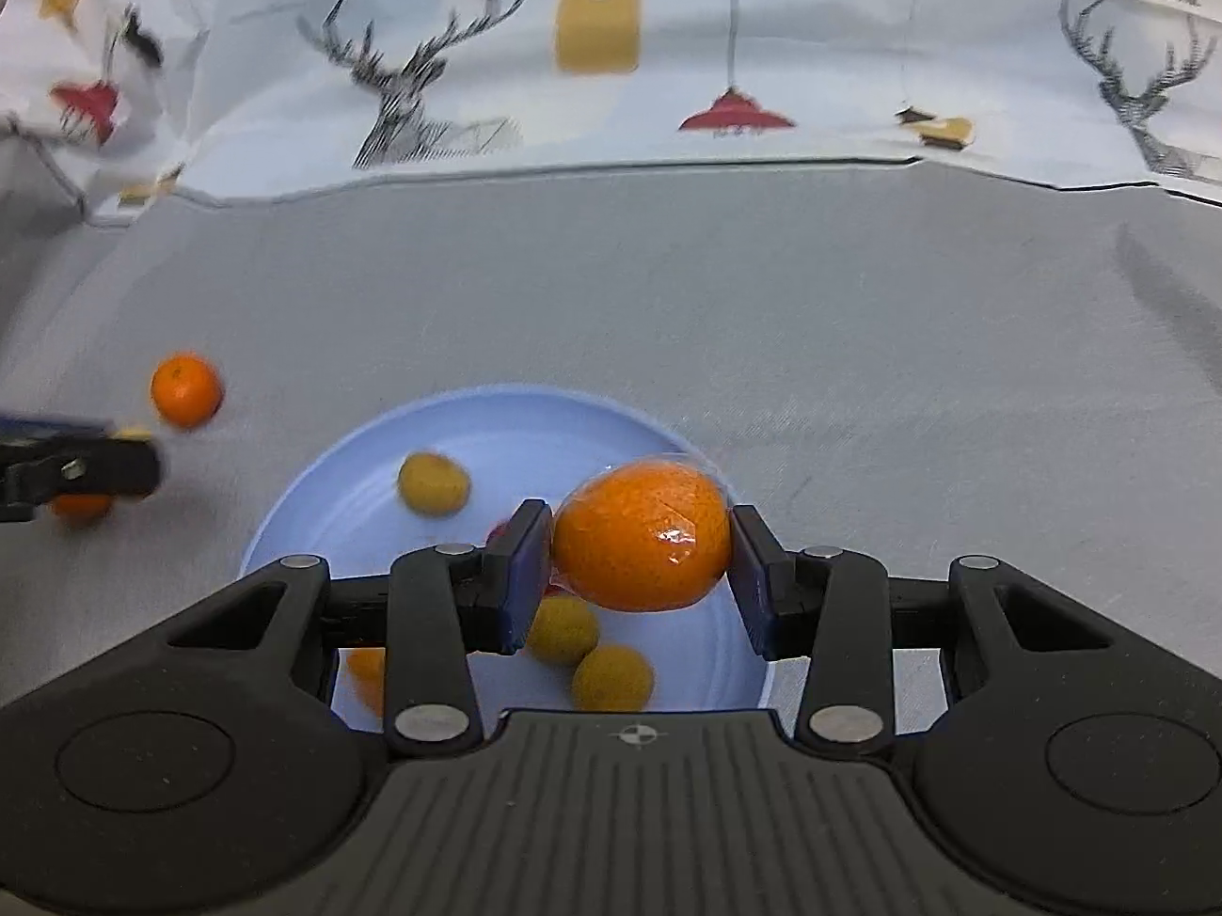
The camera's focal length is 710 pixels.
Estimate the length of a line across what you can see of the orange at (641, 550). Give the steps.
True size ≈ 3.1 cm
Opposite edges: (641, 461), (641, 610)
Size in the image = 610 - 461 = 149 px
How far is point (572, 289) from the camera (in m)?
0.372
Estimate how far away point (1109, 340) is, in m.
0.324
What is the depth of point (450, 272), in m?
0.386
